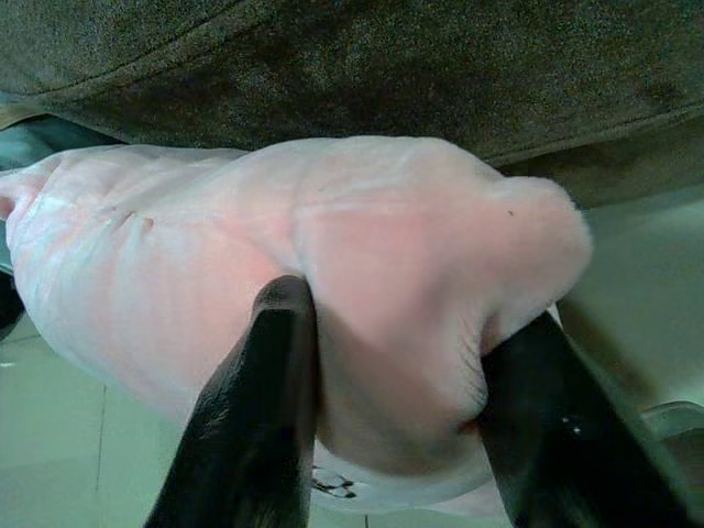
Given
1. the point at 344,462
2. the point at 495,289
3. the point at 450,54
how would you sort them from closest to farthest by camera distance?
the point at 495,289, the point at 344,462, the point at 450,54

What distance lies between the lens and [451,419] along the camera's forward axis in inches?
2.90

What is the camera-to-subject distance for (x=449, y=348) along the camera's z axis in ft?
0.23

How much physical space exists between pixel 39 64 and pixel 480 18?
0.17m

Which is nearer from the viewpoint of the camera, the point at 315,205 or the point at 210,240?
the point at 315,205

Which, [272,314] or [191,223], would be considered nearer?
[272,314]

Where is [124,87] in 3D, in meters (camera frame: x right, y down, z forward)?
(-0.089, -0.069, 0.173)

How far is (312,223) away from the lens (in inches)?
3.45

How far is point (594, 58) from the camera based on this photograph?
146mm

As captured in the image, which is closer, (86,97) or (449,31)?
(449,31)

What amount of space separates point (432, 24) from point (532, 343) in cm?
11.0

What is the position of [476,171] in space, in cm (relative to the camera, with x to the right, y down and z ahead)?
(2.2, -1.6, 7.8)

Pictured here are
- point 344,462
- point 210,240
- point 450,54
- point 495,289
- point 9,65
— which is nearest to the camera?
point 495,289

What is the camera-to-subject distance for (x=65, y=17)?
0.15 meters

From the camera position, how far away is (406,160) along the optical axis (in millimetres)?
83

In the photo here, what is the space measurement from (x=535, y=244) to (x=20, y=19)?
18.8 centimetres

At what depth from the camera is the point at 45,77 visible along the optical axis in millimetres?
181

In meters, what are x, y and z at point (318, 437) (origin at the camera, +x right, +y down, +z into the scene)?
(-0.007, 0.036, 0.090)

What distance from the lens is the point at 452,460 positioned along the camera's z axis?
82 millimetres

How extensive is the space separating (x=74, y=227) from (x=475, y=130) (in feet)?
0.61

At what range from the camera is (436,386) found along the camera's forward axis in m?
0.07

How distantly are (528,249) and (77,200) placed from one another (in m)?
0.22

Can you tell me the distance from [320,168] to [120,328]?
90 millimetres
